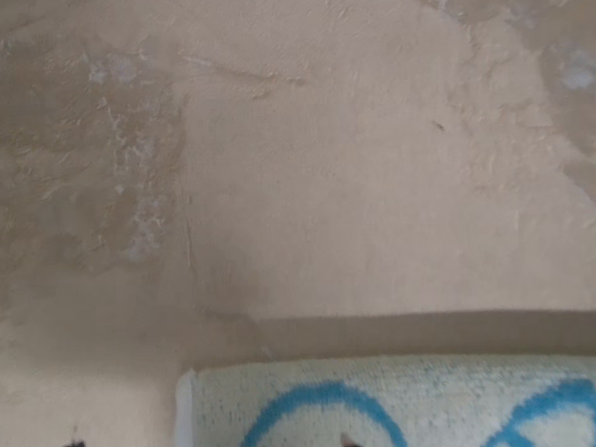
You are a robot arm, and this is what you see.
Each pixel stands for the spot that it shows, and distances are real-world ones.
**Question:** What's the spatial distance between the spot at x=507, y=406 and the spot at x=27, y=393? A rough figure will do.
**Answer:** 15 cm.

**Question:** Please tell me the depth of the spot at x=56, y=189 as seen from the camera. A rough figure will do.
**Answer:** 14 cm.

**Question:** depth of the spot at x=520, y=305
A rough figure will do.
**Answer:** 16 cm.

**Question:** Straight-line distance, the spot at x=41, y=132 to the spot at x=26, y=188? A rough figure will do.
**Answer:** 2 cm.

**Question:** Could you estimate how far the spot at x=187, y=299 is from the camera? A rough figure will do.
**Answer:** 14 cm.

